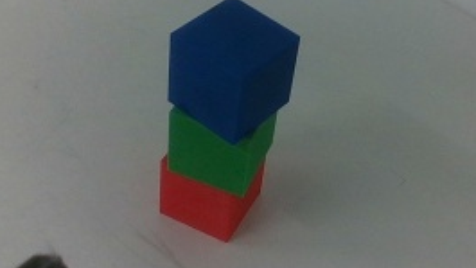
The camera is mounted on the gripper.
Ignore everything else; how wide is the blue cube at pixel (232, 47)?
8 cm
